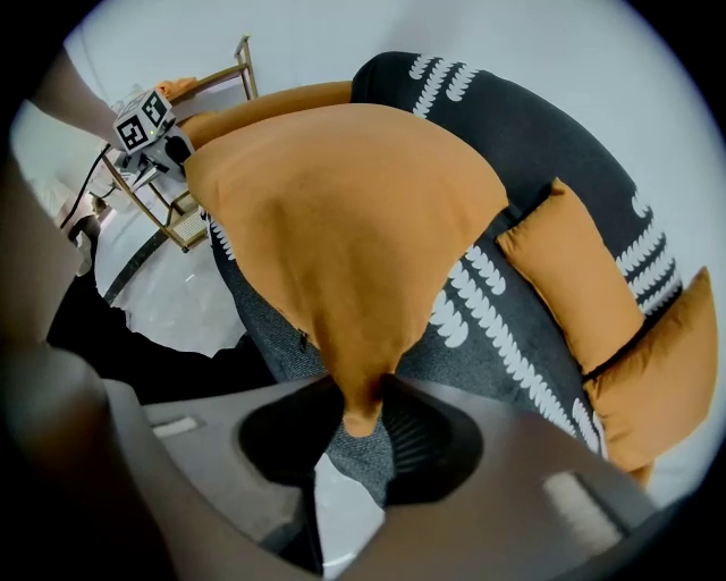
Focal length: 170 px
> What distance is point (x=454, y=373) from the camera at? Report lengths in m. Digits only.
0.186
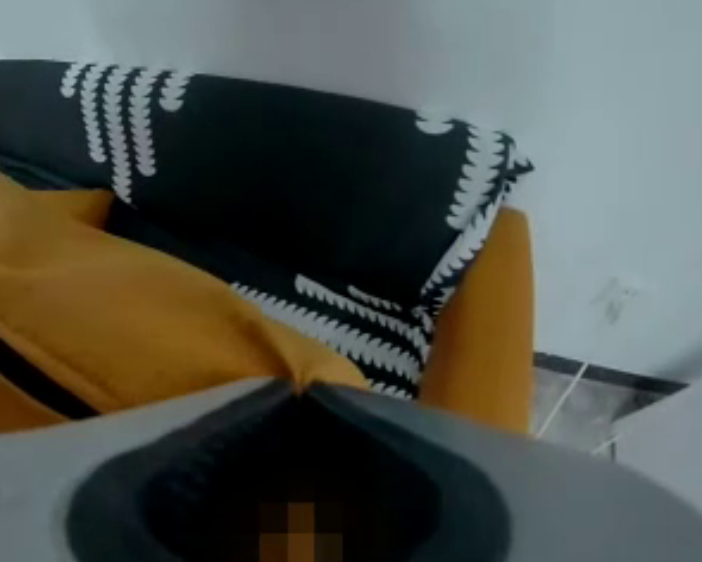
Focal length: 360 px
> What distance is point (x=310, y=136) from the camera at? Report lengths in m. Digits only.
0.448
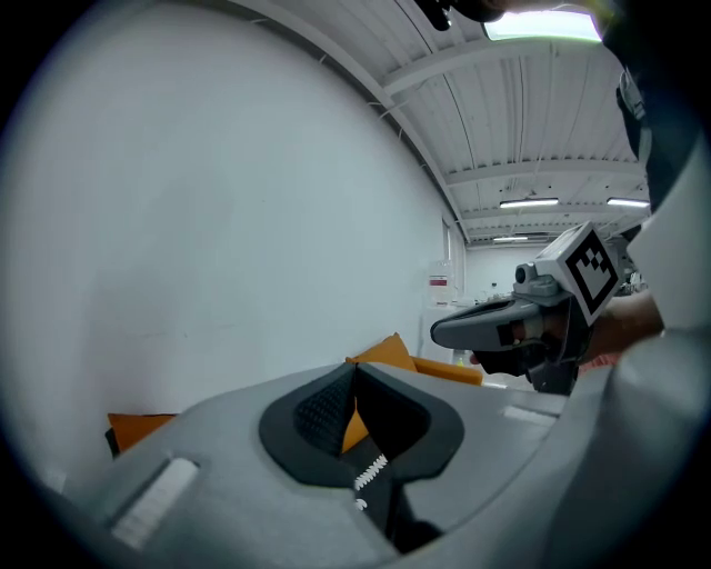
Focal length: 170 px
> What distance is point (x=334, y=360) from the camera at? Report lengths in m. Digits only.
0.840
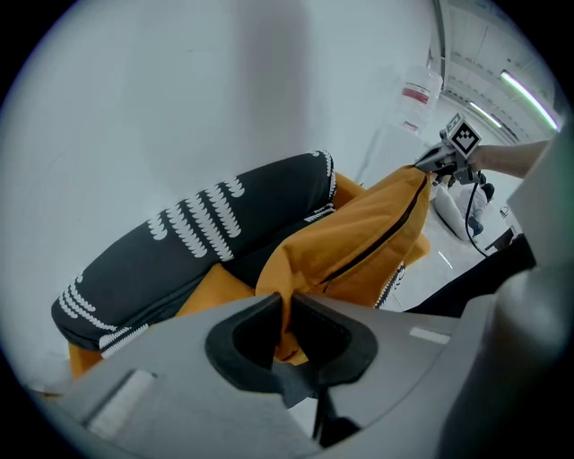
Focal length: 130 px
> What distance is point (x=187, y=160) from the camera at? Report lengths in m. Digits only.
0.297
